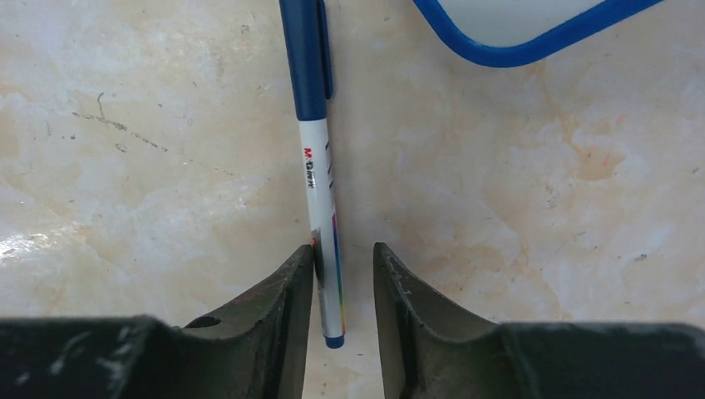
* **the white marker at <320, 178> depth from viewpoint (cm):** 13
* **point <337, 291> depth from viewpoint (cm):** 15
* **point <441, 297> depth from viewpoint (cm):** 9
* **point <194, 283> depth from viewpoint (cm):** 15
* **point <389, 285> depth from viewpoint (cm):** 10
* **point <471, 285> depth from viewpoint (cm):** 17
